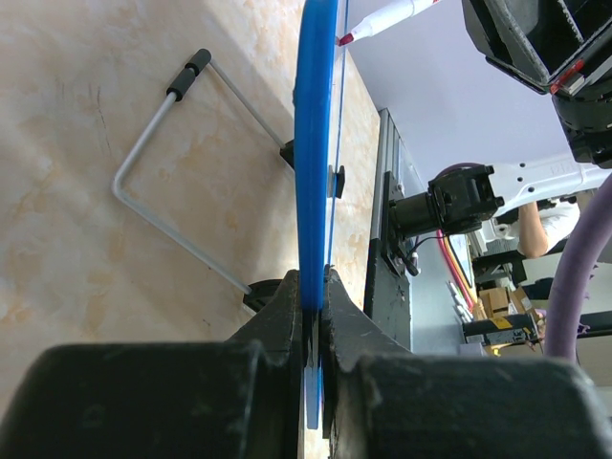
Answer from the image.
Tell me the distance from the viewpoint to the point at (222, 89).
about 29.3 cm

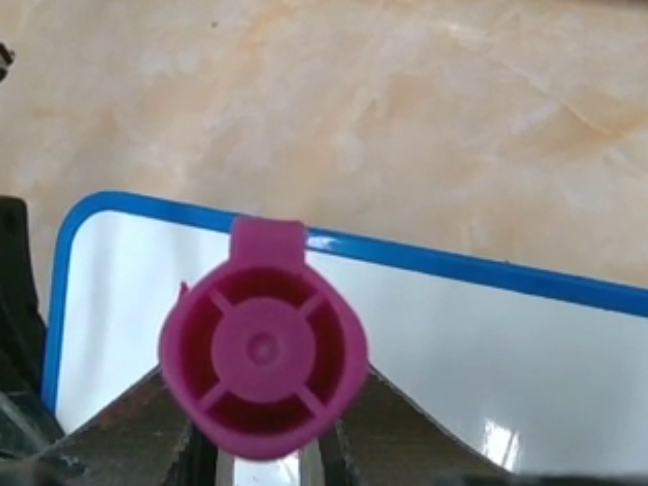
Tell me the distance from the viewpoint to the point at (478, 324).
about 18.9 cm

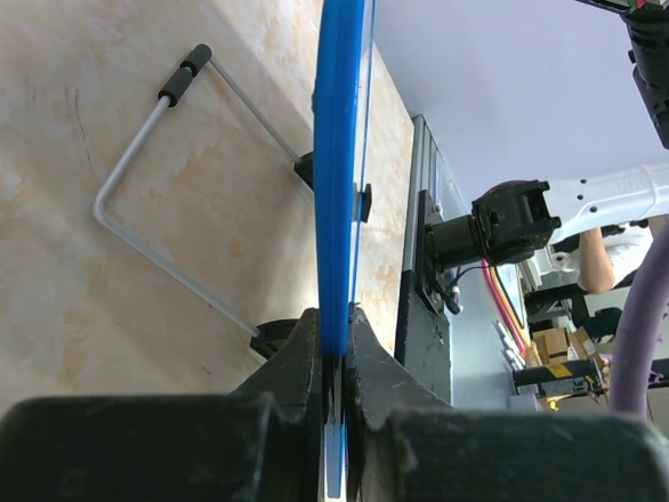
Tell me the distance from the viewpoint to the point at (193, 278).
about 22.7 cm

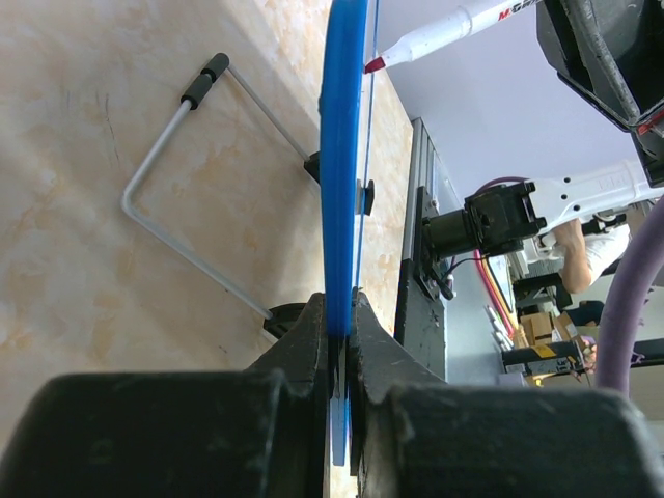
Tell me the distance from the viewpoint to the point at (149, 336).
about 18.2 cm

